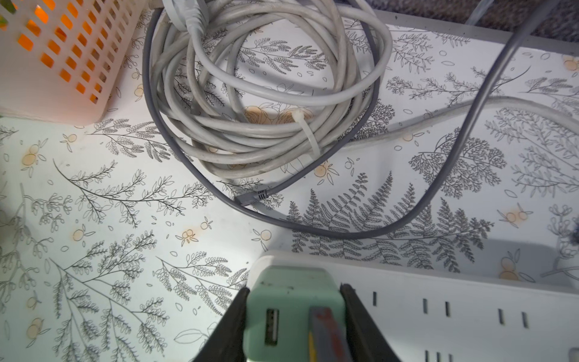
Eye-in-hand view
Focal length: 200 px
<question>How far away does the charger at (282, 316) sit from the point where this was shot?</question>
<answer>75 millimetres.</answer>
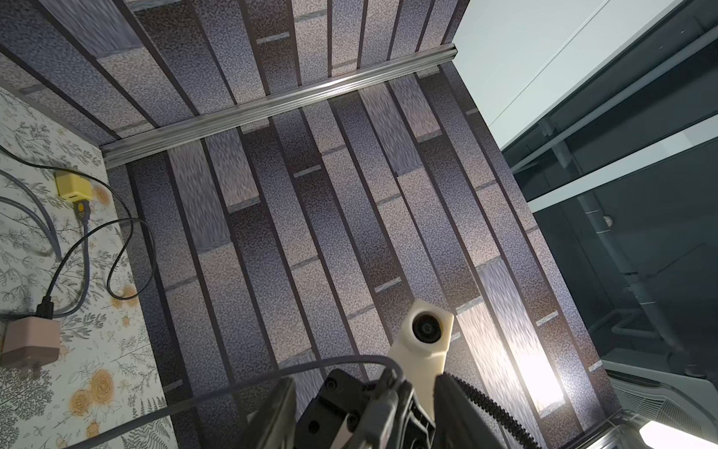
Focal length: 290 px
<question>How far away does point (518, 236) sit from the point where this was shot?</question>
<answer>758 millimetres.</answer>
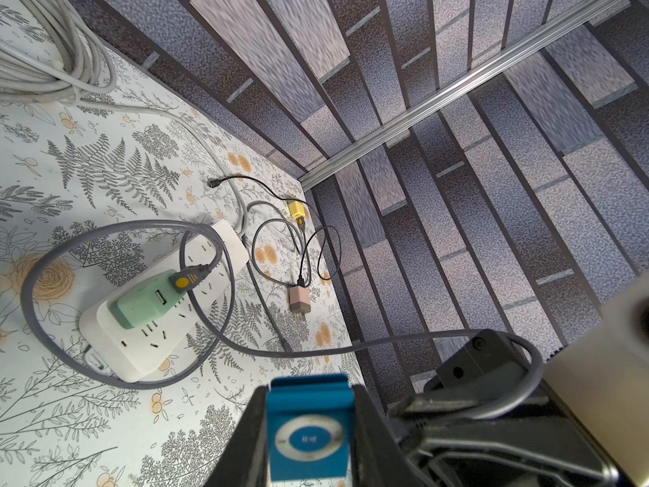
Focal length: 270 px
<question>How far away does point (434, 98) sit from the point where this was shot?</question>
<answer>796 millimetres.</answer>
